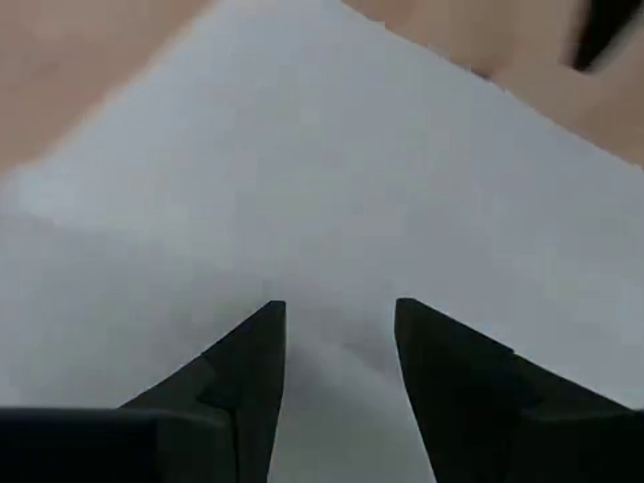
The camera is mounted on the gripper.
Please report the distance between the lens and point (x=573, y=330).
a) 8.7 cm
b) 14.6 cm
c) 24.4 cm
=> b)
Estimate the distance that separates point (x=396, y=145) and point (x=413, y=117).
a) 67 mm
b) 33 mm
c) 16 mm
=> c)
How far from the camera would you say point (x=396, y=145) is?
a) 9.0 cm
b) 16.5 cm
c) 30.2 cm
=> b)
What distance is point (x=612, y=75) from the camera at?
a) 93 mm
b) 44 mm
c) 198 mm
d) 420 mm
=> c)
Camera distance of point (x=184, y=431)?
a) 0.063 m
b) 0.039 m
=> b)
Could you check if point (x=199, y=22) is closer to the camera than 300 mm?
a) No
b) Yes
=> b)
